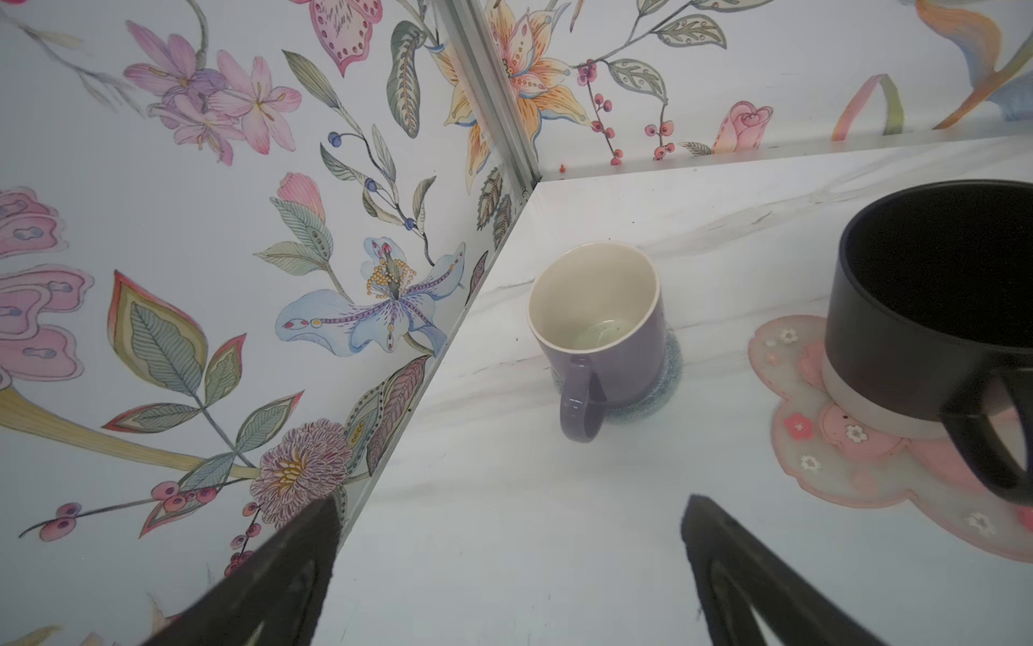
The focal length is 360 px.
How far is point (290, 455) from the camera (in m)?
0.320
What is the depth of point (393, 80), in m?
0.367
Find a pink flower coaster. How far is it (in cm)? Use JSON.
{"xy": [855, 465], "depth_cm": 20.3}
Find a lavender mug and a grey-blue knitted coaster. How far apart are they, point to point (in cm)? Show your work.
Lavender mug: pixel (593, 301), depth ≈ 29.0 cm
Grey-blue knitted coaster: pixel (636, 411), depth ≈ 26.9 cm
Difference across the image ≈ 8.2 cm
Depth difference = 29.0 - 26.9 = 2.1 cm
Straight-line distance = √(difference across the image² + depth difference²) = √(8.2² + 2.1²) = 8.5 cm
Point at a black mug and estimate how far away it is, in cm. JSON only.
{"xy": [927, 366], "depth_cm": 15.0}
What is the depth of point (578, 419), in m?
0.211
